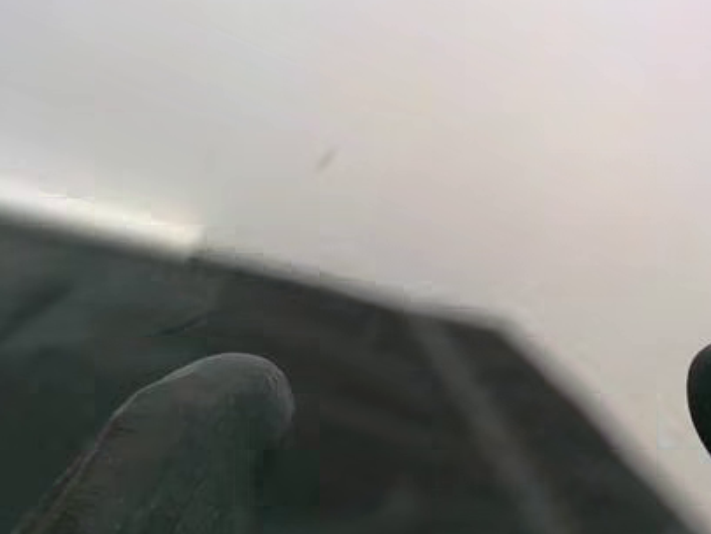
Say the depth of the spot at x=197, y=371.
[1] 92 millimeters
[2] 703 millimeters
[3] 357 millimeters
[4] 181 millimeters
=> 1
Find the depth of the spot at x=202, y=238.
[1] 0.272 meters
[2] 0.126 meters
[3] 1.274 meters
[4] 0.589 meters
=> 4
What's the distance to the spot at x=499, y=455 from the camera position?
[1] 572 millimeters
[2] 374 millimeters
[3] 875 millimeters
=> 2
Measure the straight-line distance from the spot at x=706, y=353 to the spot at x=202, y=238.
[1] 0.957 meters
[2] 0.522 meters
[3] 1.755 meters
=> 2
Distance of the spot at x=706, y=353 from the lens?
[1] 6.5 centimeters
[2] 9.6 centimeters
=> 2
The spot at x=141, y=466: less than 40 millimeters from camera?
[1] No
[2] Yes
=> 1
